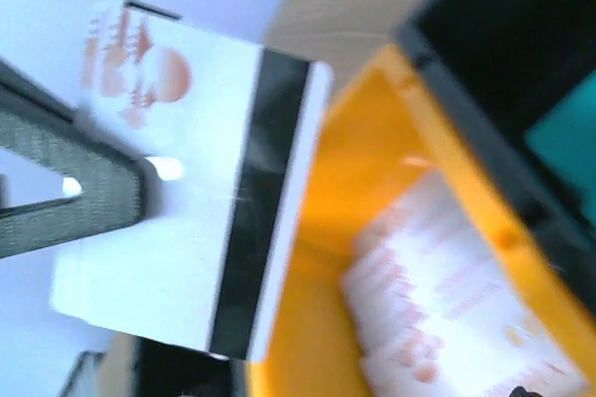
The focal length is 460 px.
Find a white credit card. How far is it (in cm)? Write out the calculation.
Location: (223, 111)
Edges: (143, 336), (215, 34)
Size in pixels = sqrt((215 - 143)**2 + (336 - 34)**2) = 310 px
True size ~ 8.1 cm
Distance from the camera = focal length * true size / size in pixels = 460 * 8.1 / 310 = 12.0 cm
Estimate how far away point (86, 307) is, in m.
0.126
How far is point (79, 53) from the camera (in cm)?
49.1
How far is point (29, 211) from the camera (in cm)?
11.0
